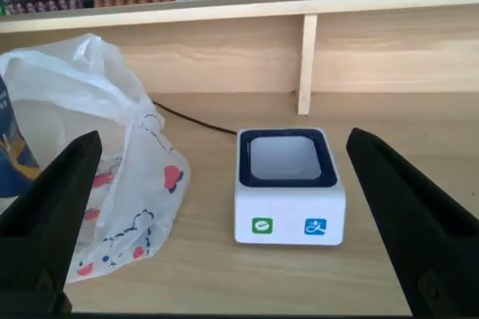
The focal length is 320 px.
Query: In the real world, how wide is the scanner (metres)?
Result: 0.091 m
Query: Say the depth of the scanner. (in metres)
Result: 0.280 m
